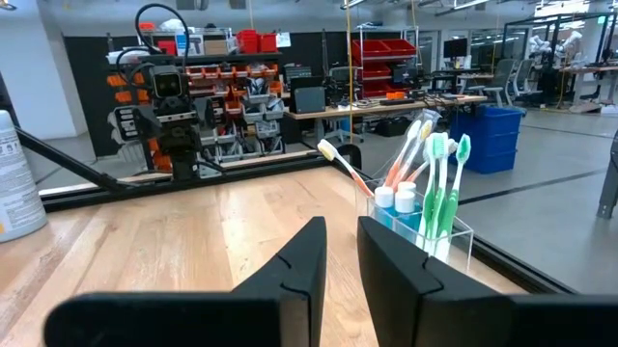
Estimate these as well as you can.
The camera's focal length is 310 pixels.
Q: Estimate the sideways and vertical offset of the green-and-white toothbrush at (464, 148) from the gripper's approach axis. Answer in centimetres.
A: 17.3 cm to the right, then 4.5 cm down
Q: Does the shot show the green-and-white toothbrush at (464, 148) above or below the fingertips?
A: Above
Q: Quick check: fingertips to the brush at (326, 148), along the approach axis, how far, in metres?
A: Approx. 0.347 m
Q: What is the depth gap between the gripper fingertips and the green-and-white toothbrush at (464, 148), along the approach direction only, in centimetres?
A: Approx. 25.8 cm
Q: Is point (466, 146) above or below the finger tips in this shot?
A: Above
